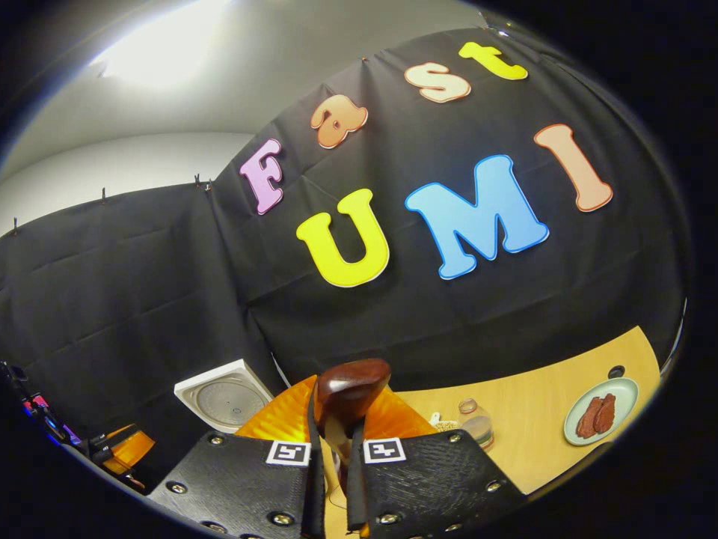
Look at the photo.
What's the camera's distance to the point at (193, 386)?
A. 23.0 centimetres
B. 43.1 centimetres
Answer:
B.
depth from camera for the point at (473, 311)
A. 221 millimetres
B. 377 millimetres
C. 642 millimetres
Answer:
C.
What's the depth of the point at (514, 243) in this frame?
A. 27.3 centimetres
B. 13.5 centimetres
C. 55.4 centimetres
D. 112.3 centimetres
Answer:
C.
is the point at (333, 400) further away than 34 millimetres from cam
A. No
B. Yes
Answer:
B.
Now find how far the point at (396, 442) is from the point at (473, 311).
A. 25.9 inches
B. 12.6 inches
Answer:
A.
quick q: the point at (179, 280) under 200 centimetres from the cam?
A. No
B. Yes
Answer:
B.
